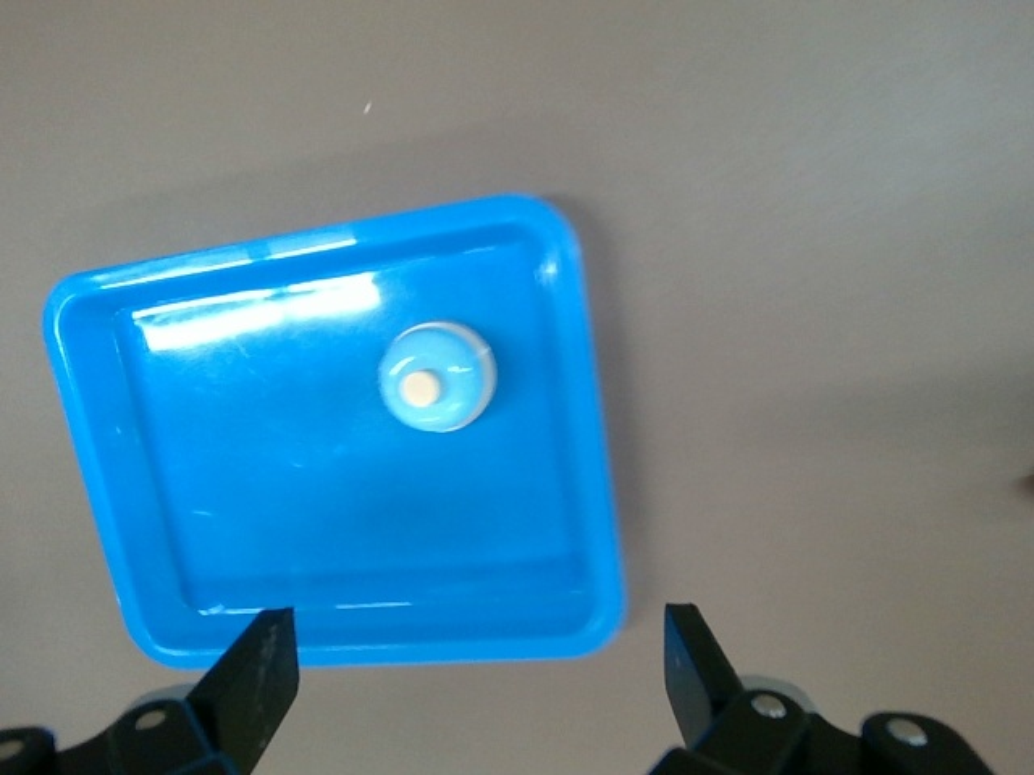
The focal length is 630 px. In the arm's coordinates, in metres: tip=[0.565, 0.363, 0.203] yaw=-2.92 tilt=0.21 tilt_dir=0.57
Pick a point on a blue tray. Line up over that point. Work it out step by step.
Blue tray: pixel (133, 533)
Going straight down, the gripper lands at: (565, 433)
Gap right in the picture ≈ -0.284 m
Gap up in the picture ≈ -0.078 m
Picture right, in the arm's axes = (cos(yaw), sin(yaw)) = (cos(-2.92), sin(-2.92)) = (-0.976, -0.220)
Picture up, in the arm's axes = (-sin(yaw), cos(yaw)) = (0.220, -0.976)
Move = gap right × picture right + gap up × picture up = -0.284 × (-0.976, -0.220) + (-0.078) × (0.220, -0.976) = (0.260, 0.139) m
Target = tip + move = (0.565, 0.363) + (0.260, 0.139) = (0.825, 0.502) m
Length of the move = √(0.260² + 0.139²) = 0.295 m
Lined up to begin with (within 0.02 m)? 0.295 ≥ 0.02, so no
